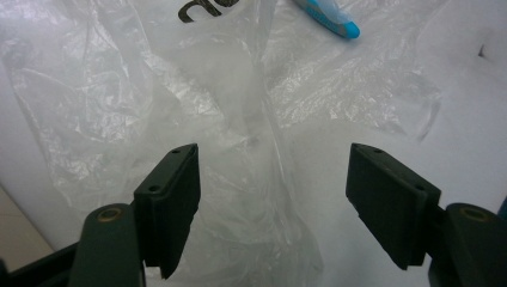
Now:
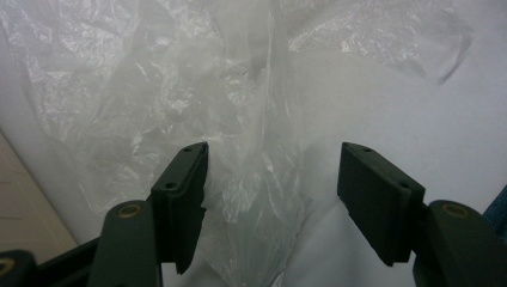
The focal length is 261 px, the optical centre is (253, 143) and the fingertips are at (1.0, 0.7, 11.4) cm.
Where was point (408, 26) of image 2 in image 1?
[385, 90]
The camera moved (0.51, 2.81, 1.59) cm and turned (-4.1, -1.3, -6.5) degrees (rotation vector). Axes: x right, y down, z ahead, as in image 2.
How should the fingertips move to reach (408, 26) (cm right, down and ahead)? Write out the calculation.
Match in image 1: (385, 90)
Lens distortion: small
Corrected for the turn = (385, 90) rotated by (4.1, 1.3, 6.5) degrees = (401, 86)
Shift in y = 86 - 26 = 60 px
Pixels from centre = 86 - 143 = -57 px
Depth = (focal length · move down - pixels from centre · move ahead) / shift = (261 · 2.81 - (-57) · 1.59) / 60 = (733.41 - (-90.63)) / 60 = 824.04 / 60 = 13.7 cm
Right of the camera = (x - centre x) · depth / focal length = (408 - 253) · 13.7 / 261 = 8.1 cm
Down from the camera = (y - centre y) · depth / focal length = (26 - 143) · 13.7 / 261 = -6.1 cm
From the fingertips = (right, down, depth) - fingertips = (8.1, -6.1, 13.7) - (1.0, 0.7, 11.4) = (7.1, -6.8, 2.3) cm
Between the fingers? no
